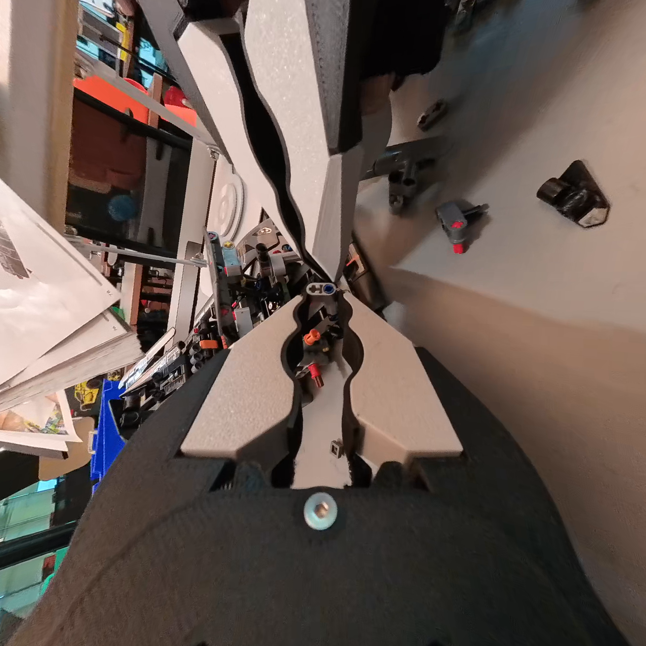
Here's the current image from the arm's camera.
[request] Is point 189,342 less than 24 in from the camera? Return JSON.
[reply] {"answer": true}
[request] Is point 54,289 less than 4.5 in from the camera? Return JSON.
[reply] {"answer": false}
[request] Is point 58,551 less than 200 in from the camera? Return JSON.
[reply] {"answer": true}
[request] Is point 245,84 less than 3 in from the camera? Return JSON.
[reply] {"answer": false}
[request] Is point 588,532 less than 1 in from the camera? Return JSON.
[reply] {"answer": false}
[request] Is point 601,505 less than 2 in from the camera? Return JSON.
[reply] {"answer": false}
